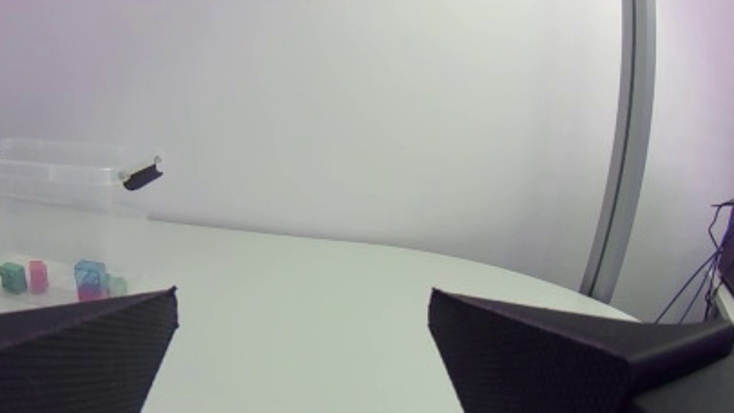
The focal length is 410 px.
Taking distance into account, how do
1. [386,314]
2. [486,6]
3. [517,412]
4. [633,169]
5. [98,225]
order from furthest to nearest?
[486,6], [633,169], [386,314], [98,225], [517,412]

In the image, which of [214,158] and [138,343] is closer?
[138,343]

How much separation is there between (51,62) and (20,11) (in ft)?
0.550

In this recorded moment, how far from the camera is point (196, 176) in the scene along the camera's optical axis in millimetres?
755

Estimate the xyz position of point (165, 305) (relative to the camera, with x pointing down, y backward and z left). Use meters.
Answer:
(0.025, -0.089, 0.048)

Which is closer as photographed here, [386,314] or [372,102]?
[386,314]

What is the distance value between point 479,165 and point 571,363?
811 millimetres

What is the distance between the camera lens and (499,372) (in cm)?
7.3

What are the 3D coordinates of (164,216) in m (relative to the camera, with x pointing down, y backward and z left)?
(0.022, -0.764, 0.409)

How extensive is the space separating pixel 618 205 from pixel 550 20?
423 mm

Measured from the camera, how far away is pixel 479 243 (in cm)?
87.5

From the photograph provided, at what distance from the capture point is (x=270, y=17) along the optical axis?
698 mm

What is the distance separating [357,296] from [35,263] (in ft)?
1.397

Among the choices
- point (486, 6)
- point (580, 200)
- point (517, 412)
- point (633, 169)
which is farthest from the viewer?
point (580, 200)

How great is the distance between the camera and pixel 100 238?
1.187 ft

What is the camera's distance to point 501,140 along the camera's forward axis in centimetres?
82.5

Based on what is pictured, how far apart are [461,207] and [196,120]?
0.560m

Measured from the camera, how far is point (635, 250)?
934mm

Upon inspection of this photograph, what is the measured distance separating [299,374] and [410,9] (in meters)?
0.667

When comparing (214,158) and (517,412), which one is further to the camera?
(214,158)

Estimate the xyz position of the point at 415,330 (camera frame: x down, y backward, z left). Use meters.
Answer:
(0.154, -0.497, -0.064)

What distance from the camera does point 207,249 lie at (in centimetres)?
65.4

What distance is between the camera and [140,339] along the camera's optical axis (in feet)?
0.246
